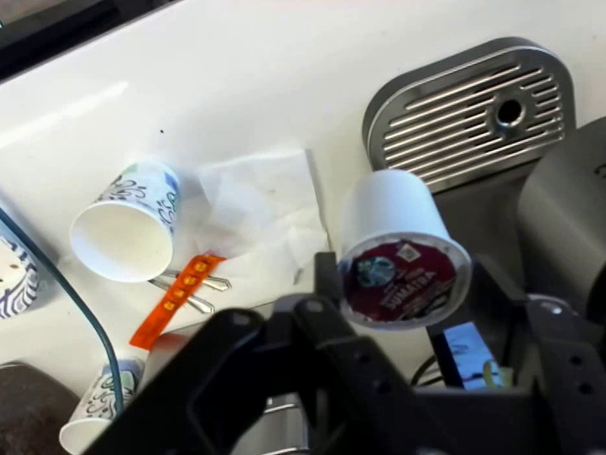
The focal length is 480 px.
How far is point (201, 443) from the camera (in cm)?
8.4
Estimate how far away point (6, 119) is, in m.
0.475
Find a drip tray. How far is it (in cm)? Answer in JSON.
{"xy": [465, 118], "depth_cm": 45.5}
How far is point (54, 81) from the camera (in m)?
0.457
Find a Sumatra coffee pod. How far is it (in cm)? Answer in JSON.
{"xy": [405, 267], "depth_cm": 16.6}
